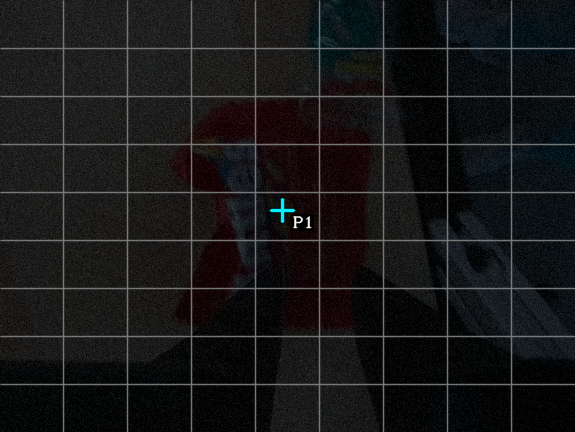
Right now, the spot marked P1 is 29 millimetres from the gripper tips.
